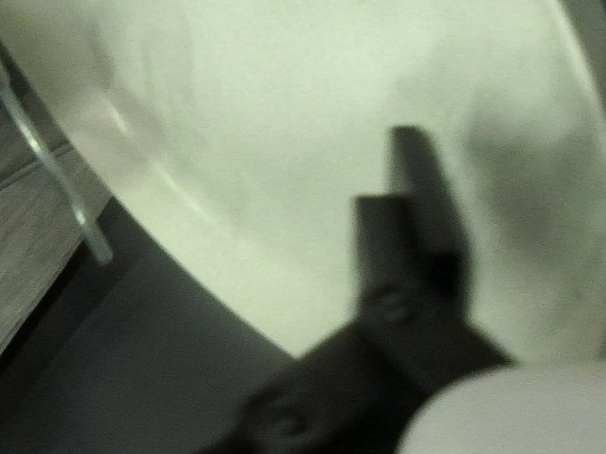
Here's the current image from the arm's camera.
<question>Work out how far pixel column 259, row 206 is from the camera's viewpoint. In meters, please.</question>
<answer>0.285 meters</answer>
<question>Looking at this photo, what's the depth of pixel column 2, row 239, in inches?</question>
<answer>14.9 inches</answer>
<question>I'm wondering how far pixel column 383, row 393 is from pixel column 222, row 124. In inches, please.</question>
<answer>6.9 inches</answer>
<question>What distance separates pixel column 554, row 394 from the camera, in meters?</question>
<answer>0.082 meters</answer>
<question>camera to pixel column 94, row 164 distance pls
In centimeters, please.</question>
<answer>32.0 centimeters</answer>
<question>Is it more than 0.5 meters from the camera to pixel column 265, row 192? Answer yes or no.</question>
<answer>no</answer>
